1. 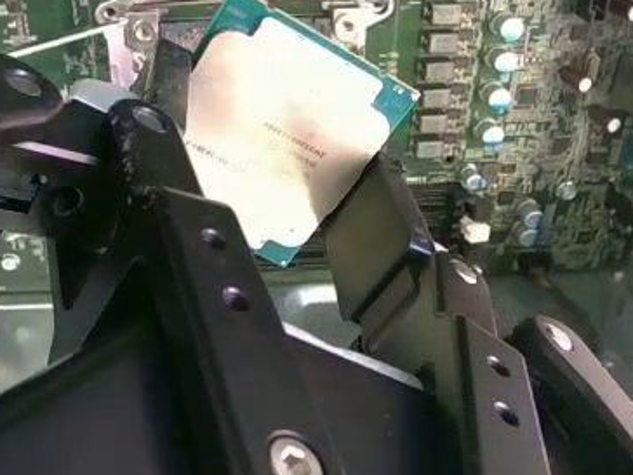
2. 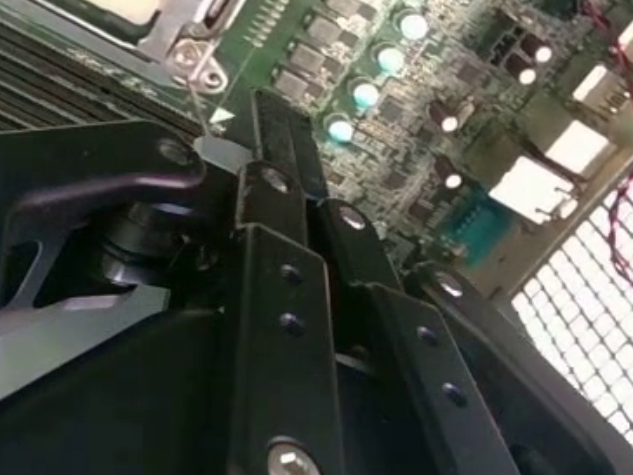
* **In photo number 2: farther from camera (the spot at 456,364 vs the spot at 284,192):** the spot at 284,192
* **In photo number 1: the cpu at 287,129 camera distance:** 14.3 cm
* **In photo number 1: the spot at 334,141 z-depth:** 14.6 cm
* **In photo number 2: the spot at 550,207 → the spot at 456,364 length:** 15.4 cm
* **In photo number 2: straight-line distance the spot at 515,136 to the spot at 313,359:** 17.7 cm
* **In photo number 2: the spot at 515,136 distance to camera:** 23.8 cm
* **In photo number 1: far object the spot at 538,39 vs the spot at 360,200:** the spot at 538,39
